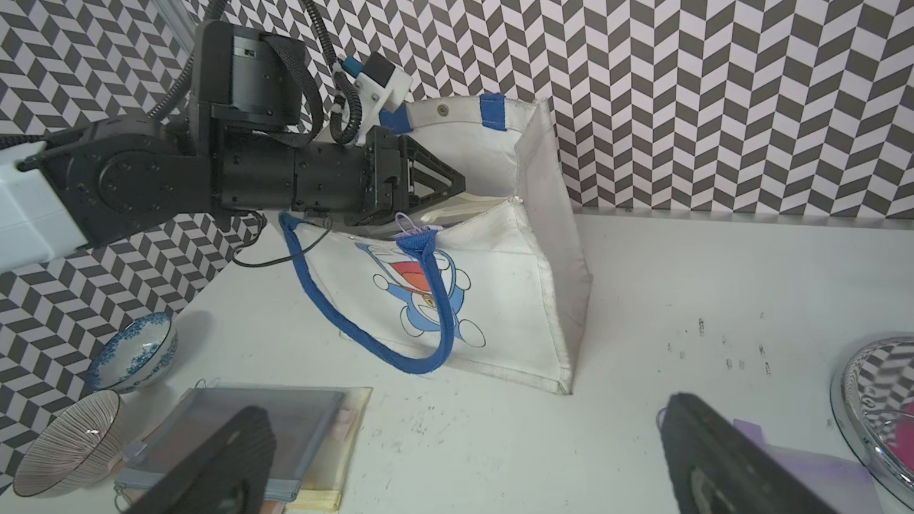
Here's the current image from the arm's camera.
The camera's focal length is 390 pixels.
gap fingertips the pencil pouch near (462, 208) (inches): 9
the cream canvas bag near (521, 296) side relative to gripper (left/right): right
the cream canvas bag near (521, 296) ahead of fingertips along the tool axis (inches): 8
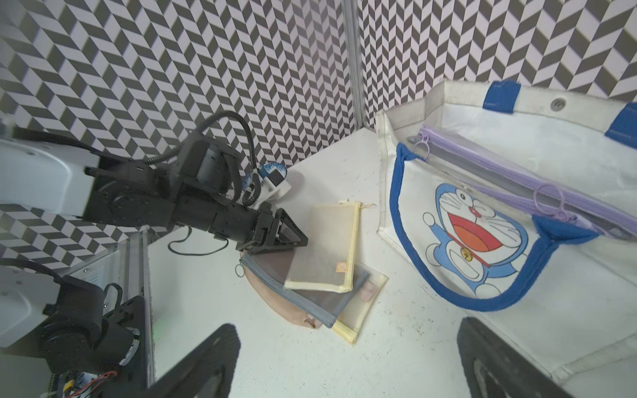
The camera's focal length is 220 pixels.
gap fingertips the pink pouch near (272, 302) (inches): 13
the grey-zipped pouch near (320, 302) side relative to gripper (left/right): left
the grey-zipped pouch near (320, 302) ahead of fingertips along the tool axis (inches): 8
